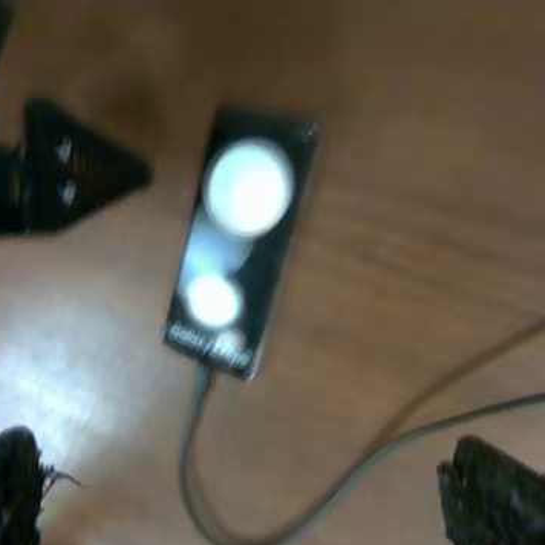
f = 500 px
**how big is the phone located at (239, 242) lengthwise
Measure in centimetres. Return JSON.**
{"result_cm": 16.5}

